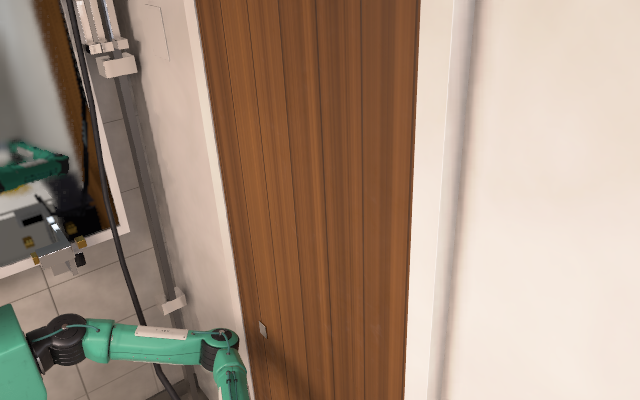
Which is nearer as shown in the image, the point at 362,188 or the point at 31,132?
the point at 362,188

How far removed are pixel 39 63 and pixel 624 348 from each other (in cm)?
177.7

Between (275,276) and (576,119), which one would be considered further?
(275,276)

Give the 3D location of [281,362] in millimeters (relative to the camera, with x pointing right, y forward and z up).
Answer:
(-119, 1624, -502)

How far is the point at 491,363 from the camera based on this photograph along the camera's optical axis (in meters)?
0.933

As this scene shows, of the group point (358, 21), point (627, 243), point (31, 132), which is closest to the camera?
point (627, 243)

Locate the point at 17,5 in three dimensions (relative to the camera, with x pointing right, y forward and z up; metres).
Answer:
(-0.929, 1.616, 0.598)

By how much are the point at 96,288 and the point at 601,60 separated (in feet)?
6.998

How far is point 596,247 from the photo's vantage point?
27.50 inches

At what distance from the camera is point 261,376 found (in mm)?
1815

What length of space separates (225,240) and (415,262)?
0.851 m

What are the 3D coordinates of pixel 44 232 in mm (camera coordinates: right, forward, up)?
(-999, 1907, -118)

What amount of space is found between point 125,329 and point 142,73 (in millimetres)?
941

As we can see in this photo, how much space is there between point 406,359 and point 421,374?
42 mm

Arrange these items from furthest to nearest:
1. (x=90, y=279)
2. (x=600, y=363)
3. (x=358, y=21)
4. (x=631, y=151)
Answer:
(x=90, y=279)
(x=358, y=21)
(x=600, y=363)
(x=631, y=151)

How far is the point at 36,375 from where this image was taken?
1305 millimetres

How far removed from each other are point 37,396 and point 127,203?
98.9cm

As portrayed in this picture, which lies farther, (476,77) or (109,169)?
(109,169)

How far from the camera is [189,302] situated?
2392mm

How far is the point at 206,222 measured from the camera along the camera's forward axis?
73.49 inches

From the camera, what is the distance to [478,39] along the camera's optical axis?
0.738 meters

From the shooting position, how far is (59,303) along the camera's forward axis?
2.156m

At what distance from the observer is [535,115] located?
706 millimetres
